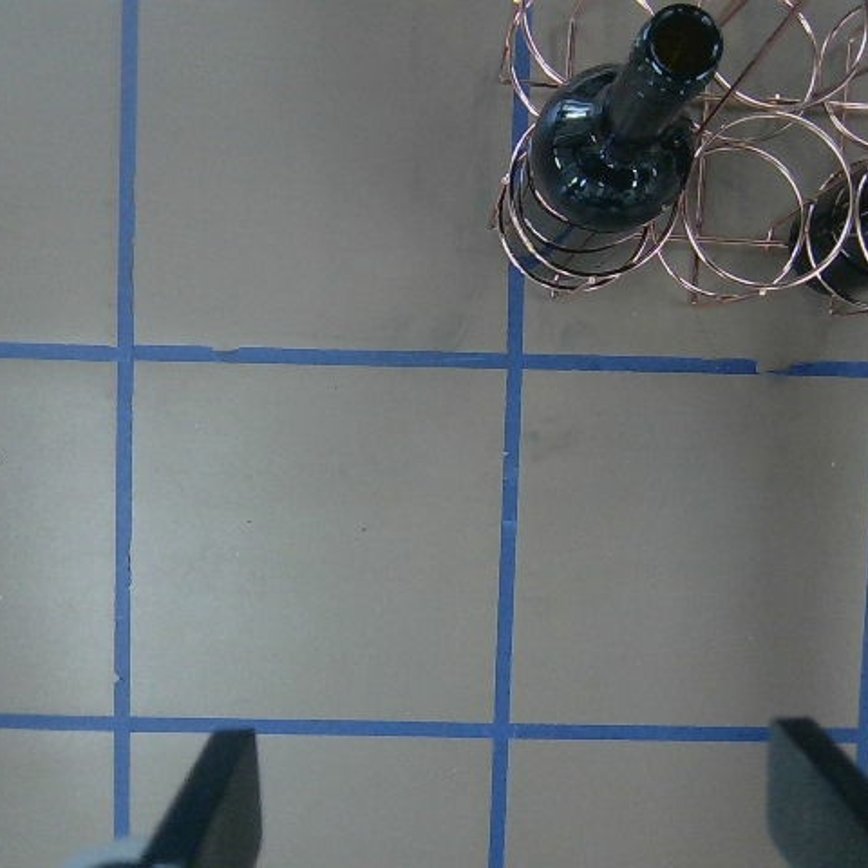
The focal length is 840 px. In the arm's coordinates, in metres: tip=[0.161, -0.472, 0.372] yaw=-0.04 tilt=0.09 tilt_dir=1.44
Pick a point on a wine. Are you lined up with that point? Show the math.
Wine: pixel (608, 161)
Spot straight below the gripper: (462, 521)
Error right in the image ~ 0.059 m
Error up in the image ~ 0.169 m
Image right, in the arm's axes = (cos(yaw), sin(yaw)) = (cos(-0.04), sin(-0.04)) = (0.999, -0.040)
Image up, in the arm's axes = (-sin(yaw), cos(yaw)) = (0.040, 0.999)
Move = error right * image right + error up * image up = 0.059 * (0.999, -0.040) + 0.169 * (0.040, 0.999) = (0.066, 0.166) m
Goal = tip + move = (0.161, -0.472) + (0.066, 0.166) = (0.227, -0.306) m
Distance to move = sqrt(0.066**2 + 0.166**2) = 0.179 m
Lined up (within 0.02 m)? 0.179 >= 0.02, so no
